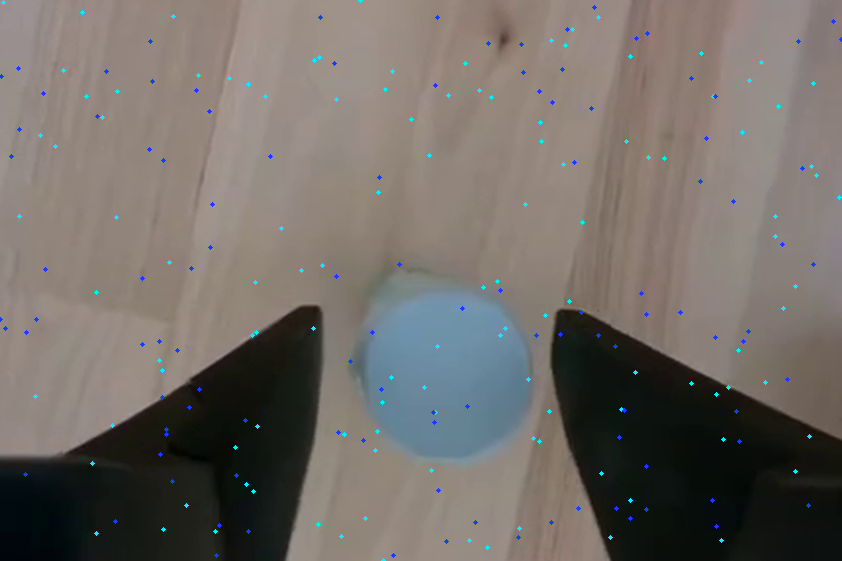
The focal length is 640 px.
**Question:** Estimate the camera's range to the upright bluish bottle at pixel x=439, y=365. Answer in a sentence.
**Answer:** The distance between the lens and the upright bluish bottle at pixel x=439, y=365 is 3.9 inches.

